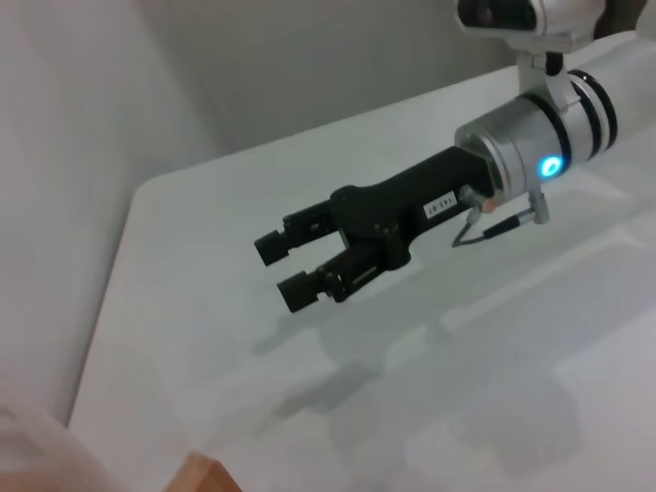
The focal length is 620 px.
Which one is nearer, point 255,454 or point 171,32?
point 255,454

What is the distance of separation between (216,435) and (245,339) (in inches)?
3.03

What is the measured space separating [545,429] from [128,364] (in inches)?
12.01

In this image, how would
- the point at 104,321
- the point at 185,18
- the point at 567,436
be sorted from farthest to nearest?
the point at 185,18 > the point at 104,321 > the point at 567,436

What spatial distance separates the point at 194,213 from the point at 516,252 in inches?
12.19

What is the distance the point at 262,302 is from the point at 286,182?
0.151 m

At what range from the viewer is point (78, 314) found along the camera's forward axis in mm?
519

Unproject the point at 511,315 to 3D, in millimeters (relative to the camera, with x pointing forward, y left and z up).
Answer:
(407, -124, -43)

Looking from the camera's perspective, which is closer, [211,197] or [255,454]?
[255,454]

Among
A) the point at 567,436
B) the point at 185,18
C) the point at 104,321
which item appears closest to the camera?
the point at 567,436

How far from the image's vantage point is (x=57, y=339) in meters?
0.485

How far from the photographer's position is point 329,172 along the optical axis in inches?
22.99

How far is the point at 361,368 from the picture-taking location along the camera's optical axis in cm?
41.4

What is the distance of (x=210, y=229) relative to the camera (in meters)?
0.579

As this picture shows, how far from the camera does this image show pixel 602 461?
0.325 m

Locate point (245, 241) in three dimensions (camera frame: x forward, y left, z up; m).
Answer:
(0.548, 0.066, 0.006)

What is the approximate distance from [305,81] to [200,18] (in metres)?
0.177

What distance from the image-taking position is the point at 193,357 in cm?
46.9

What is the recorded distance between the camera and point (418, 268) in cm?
46.2

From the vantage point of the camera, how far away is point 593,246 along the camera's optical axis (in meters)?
0.427

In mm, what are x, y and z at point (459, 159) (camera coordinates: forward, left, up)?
(362, -80, 51)

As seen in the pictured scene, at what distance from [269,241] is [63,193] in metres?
0.238

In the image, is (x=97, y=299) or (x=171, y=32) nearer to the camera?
(x=97, y=299)
